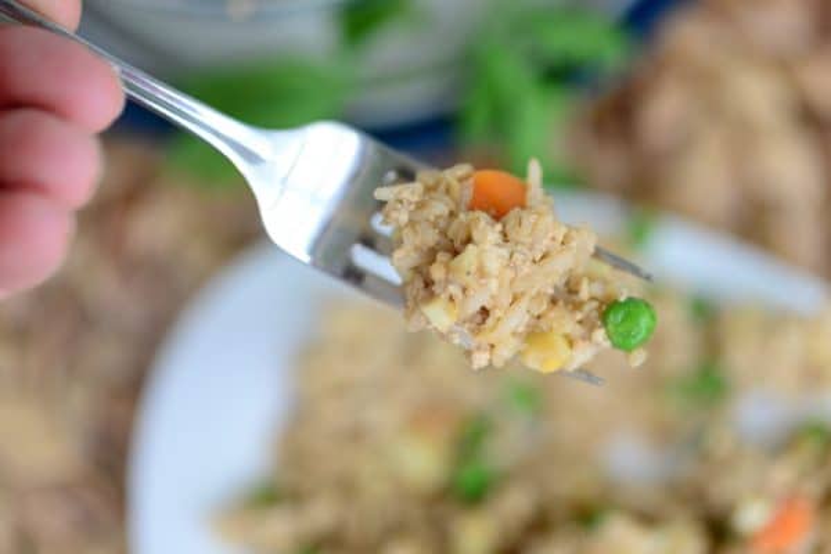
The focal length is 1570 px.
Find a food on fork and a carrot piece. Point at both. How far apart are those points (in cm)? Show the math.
Food on fork: pixel (508, 272), depth: about 23.8 cm
Carrot piece: pixel (497, 193), depth: about 25.0 cm
Difference in the image plane: about 1.3 cm
Depth difference = 25.0 - 23.8 = 1.2 cm
Distance = sqrt(difference in the image plane^2 + depth difference^2) = sqrt(1.3^2 + 1.2^2) = 1.8 cm
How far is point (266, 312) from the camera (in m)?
0.346
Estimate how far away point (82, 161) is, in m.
0.234
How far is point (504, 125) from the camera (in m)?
0.336
